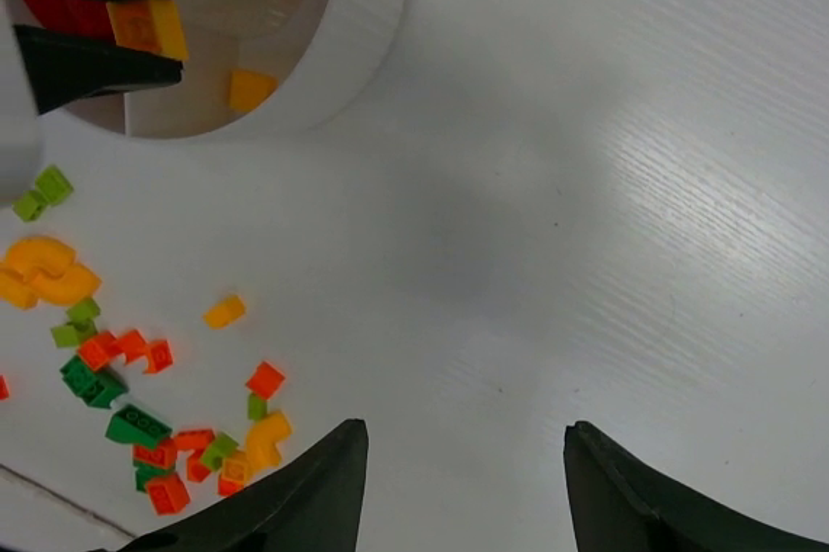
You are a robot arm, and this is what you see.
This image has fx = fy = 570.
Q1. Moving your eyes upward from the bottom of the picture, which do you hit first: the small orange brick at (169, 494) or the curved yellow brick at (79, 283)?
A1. The small orange brick.

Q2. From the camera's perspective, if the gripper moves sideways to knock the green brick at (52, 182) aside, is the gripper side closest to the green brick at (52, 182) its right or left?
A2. Left.

